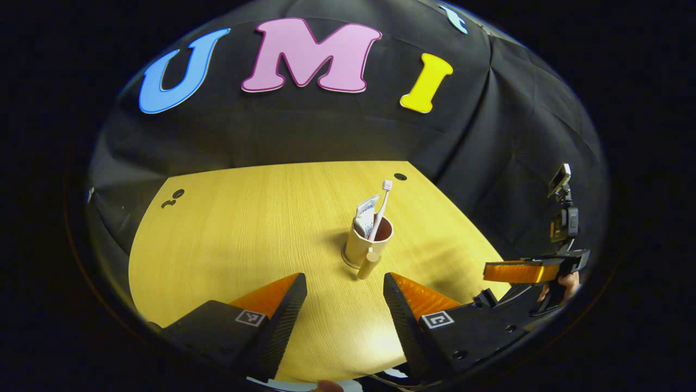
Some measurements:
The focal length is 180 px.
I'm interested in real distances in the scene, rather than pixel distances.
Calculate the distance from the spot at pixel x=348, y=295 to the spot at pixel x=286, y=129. About 54.2 cm
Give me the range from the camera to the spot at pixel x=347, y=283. About 29.7 cm
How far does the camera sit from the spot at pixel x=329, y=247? About 36.0 cm
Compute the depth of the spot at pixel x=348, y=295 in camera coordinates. About 27.6 cm
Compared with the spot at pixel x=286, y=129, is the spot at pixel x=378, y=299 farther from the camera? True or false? False
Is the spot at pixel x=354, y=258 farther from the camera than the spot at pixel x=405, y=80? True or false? False
